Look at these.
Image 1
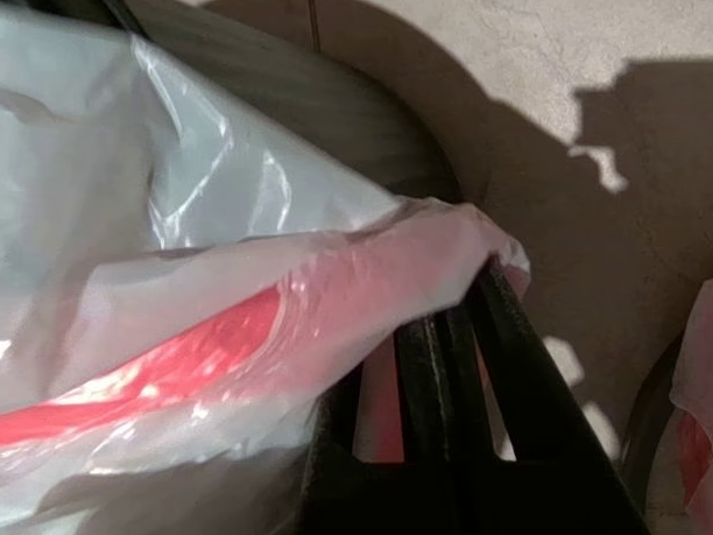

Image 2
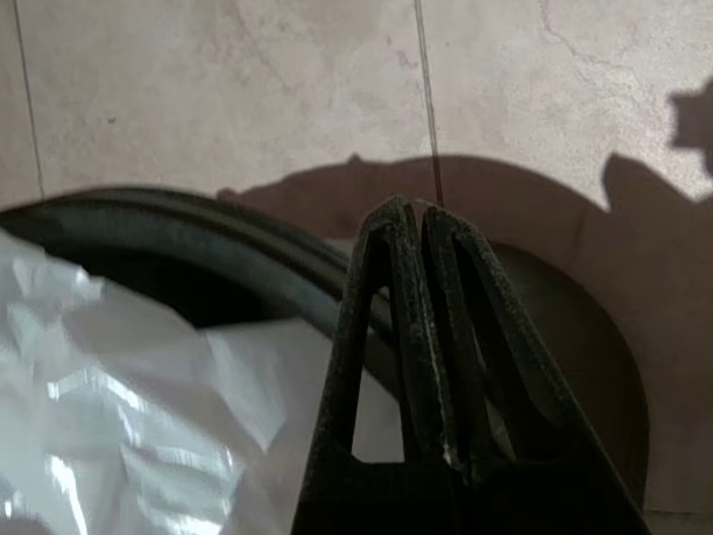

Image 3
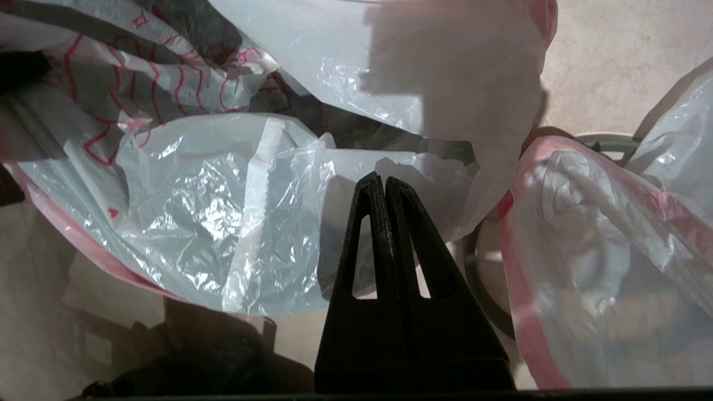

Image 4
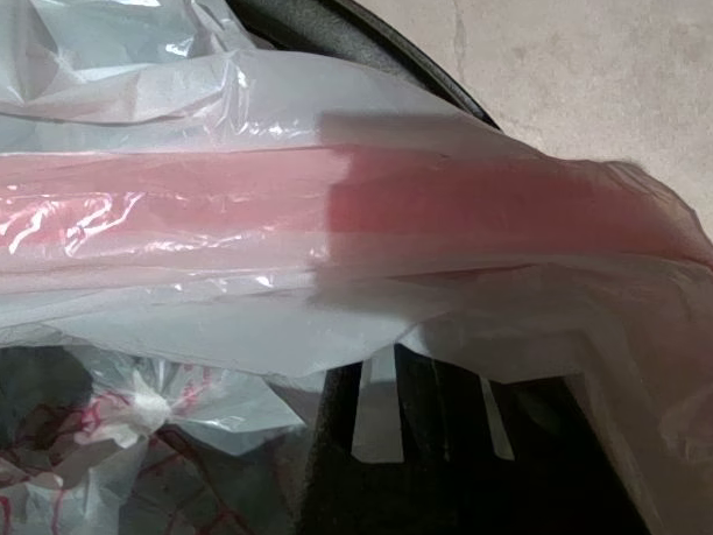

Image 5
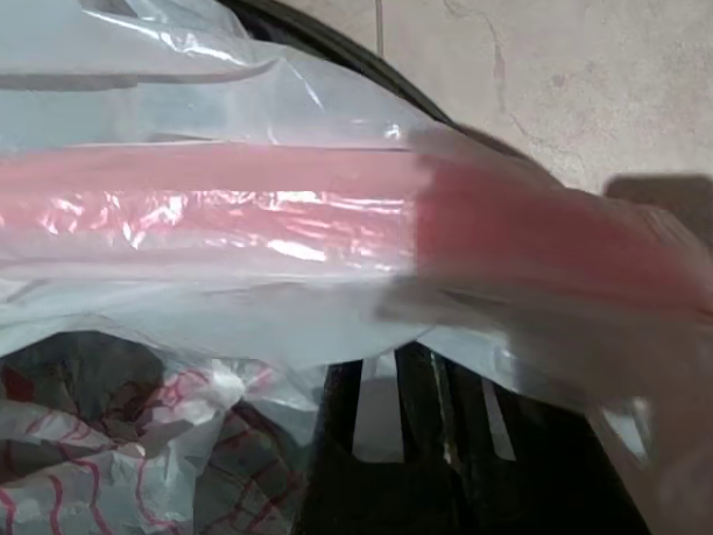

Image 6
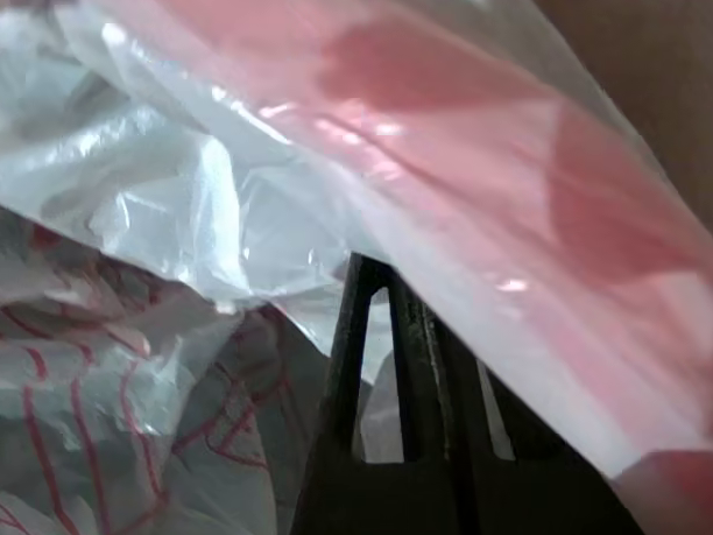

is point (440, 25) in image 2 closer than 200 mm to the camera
Nope.
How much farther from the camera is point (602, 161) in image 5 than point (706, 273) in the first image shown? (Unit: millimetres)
63 mm.
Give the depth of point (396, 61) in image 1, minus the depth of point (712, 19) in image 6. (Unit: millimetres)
56 mm.
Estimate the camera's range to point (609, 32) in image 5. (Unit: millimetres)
382 mm.
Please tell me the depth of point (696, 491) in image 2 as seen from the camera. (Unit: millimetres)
380 mm.
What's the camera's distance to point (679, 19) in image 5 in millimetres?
370 mm.
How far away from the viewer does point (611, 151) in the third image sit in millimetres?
344 mm.
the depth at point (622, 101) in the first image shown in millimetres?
323 mm.
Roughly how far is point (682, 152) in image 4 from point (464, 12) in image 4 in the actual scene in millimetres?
128 mm.
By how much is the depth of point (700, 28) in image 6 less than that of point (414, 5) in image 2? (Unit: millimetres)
105 mm.
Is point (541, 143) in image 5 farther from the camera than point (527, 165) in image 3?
Yep.
